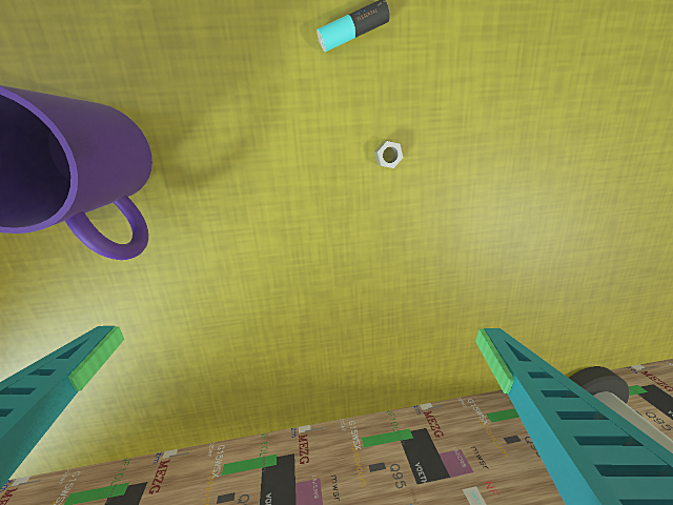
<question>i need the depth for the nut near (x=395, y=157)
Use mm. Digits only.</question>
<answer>256</answer>
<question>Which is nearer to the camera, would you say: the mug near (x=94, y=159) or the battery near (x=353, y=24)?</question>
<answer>mug</answer>
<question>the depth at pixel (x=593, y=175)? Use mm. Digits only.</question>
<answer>297</answer>
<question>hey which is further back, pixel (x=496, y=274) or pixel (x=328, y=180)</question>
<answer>pixel (x=496, y=274)</answer>
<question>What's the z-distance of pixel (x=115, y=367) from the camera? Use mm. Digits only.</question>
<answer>289</answer>
